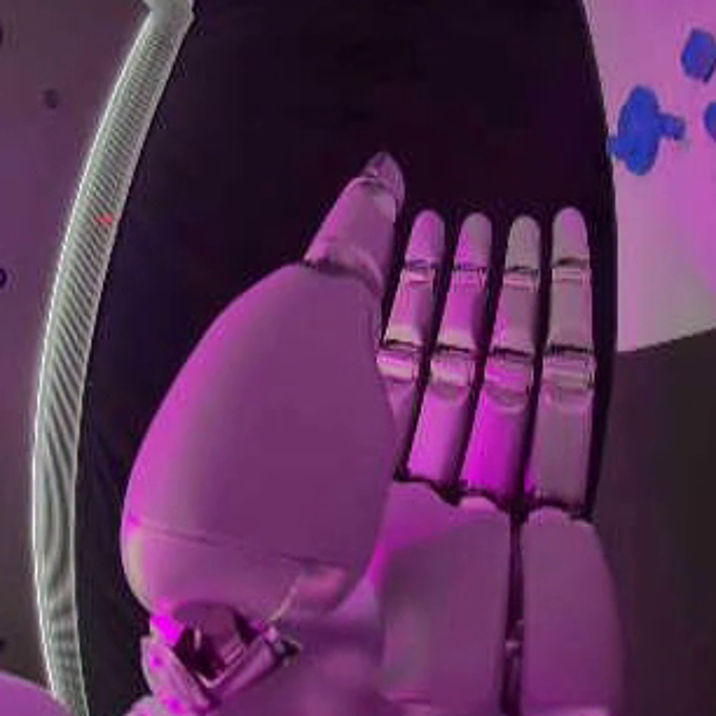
| the spot at pixel (x=90, y=38) distance from viewpoint | 71.3 cm |
| camera-to-spot at pixel (x=87, y=560) distance | 85.5 cm |
| the spot at pixel (x=272, y=5) observed depth | 80.9 cm |
| the spot at pixel (x=97, y=562) camera depth | 83.9 cm |
| depth to the spot at pixel (x=66, y=450) | 94.1 cm |
| depth to the spot at pixel (x=235, y=127) | 80.1 cm |
| the spot at pixel (x=141, y=347) distance from lens | 86.1 cm |
